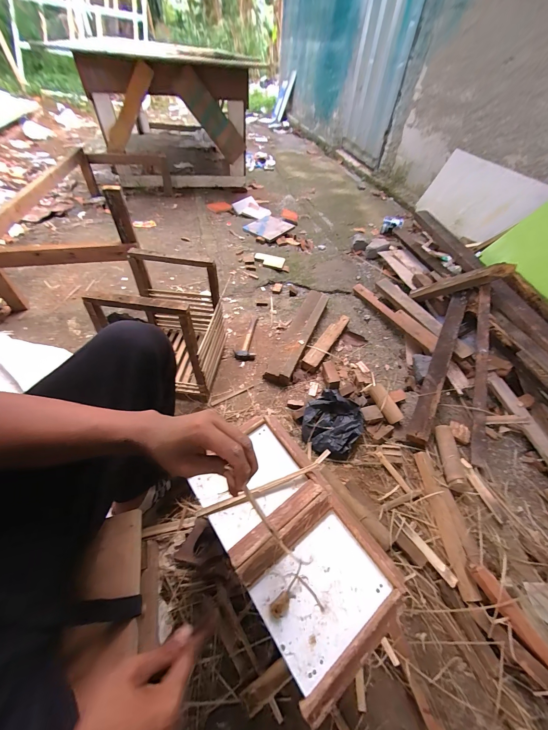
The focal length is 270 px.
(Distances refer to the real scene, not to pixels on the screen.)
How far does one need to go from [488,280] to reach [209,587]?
1.362 m

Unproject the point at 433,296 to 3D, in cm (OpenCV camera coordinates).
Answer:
(72.2, -30.9, 123.1)

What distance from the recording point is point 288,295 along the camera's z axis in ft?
4.619

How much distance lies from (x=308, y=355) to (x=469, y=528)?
690 millimetres

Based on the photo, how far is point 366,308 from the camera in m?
1.363

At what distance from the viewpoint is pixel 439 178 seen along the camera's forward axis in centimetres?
197.9

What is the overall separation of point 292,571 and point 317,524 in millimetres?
77

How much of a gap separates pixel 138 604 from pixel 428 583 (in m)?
0.618

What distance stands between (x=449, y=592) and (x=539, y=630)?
15.7 cm

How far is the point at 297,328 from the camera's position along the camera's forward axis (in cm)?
114.2

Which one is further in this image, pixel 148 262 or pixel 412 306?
pixel 148 262

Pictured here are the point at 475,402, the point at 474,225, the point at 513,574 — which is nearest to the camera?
the point at 513,574

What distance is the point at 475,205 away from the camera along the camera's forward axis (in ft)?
5.739

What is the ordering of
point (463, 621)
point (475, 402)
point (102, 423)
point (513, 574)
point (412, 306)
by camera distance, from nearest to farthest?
1. point (102, 423)
2. point (463, 621)
3. point (513, 574)
4. point (475, 402)
5. point (412, 306)

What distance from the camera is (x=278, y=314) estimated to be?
1276mm

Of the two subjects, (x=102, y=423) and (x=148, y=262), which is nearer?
(x=102, y=423)

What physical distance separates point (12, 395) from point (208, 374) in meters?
0.578

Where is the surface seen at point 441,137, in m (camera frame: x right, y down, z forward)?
(1.245, -1.697, 2.033)

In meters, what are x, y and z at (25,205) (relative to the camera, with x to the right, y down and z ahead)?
(-1.014, -0.651, 1.111)

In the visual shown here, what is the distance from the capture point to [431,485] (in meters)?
0.779

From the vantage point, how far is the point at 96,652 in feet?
1.230

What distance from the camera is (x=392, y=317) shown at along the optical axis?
126.2cm

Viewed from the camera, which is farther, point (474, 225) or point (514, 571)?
point (474, 225)
